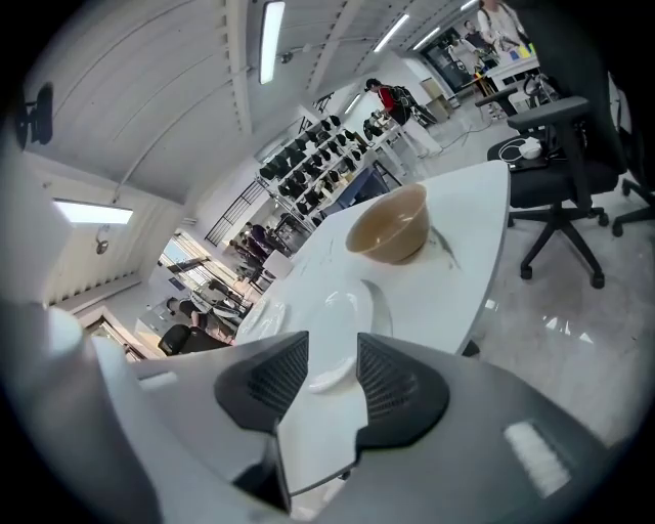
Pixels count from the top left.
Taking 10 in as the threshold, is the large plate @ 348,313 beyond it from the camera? nope
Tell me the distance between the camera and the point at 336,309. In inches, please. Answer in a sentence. I'd estimate 8.2 in.
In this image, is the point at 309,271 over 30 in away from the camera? nope
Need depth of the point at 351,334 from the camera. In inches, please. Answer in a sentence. That's 6.1 in.
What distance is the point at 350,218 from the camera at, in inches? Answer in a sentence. That's 17.7 in.
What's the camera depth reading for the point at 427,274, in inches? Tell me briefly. Around 5.3 in.
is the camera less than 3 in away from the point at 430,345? nope
